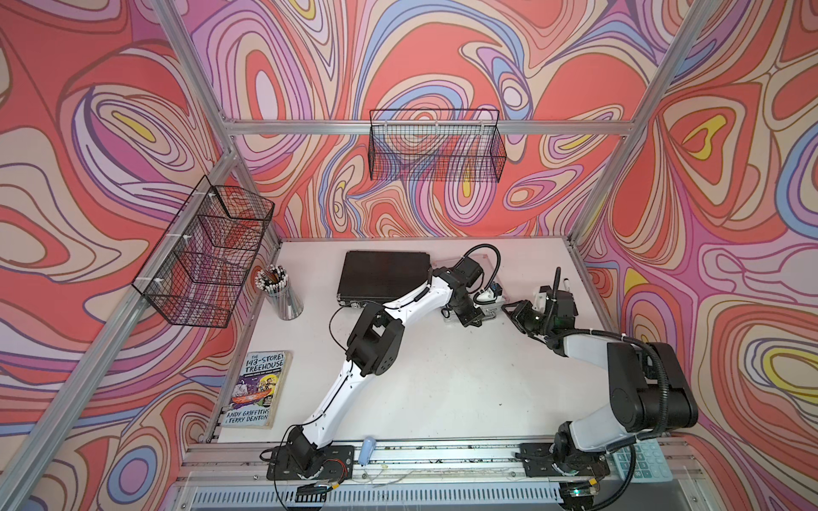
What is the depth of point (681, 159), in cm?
76.8
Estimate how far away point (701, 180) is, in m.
0.713
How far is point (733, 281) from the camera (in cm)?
64.5
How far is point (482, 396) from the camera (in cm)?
85.2
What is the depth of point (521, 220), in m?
1.206
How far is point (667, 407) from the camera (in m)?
0.420
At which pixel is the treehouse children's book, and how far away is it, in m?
(261, 385), 0.839 m
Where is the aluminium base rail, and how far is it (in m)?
(538, 469), 0.735 m
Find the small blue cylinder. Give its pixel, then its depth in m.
(368, 444), 0.741 m
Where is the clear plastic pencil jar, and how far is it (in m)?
(272, 278), 0.911 m
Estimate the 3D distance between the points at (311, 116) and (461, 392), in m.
0.891
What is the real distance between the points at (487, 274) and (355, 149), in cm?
56.1
